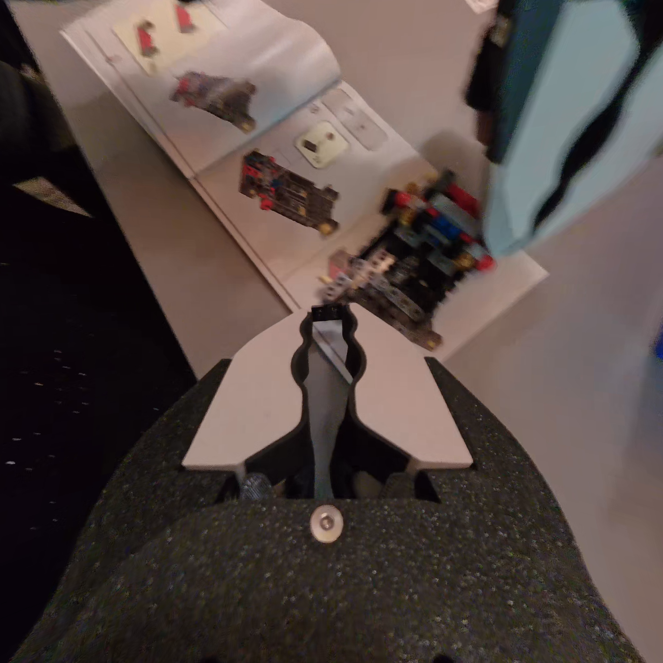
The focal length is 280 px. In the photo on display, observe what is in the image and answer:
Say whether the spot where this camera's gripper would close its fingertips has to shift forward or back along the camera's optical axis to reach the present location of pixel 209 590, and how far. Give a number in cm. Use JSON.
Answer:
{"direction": "back", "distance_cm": 10.2}

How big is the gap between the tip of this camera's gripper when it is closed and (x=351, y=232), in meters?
0.058

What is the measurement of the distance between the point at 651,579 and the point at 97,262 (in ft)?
1.127

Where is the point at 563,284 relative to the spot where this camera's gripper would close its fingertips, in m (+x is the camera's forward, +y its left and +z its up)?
(0.016, -0.134, 0.017)

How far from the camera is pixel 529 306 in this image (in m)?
0.158

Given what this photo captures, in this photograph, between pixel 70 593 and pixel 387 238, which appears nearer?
pixel 70 593

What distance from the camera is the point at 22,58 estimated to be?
15.48 inches

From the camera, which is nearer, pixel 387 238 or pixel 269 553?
pixel 269 553

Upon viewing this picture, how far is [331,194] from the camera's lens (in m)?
0.176

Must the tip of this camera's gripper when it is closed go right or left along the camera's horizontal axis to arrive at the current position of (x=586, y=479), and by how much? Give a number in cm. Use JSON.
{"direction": "right", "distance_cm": 12.9}

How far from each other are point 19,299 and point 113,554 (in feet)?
0.626

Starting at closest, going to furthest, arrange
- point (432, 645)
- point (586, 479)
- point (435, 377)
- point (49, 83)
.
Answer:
1. point (432, 645)
2. point (435, 377)
3. point (586, 479)
4. point (49, 83)

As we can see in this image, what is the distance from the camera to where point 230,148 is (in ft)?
0.601

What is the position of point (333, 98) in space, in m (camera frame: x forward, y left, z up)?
(0.191, -0.001, 0.160)

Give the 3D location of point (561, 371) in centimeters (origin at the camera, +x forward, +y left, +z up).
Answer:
(15.0, -12.4, -2.2)

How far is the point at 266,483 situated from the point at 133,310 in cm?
16.1

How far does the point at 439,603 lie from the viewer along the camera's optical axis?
1.61 inches

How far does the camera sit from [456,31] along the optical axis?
0.201 metres

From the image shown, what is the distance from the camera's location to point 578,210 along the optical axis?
0.399 ft

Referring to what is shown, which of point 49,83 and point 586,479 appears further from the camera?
point 49,83

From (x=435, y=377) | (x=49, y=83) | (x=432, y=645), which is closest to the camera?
(x=432, y=645)

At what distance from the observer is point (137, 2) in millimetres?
221

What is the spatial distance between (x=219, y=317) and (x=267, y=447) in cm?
11.6

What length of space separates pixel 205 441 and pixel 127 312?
14.3 centimetres

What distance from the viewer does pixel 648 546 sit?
0.434 feet

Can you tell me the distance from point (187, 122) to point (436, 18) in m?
0.197

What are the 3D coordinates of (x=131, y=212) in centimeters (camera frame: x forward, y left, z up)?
(18.2, 13.1, 7.7)
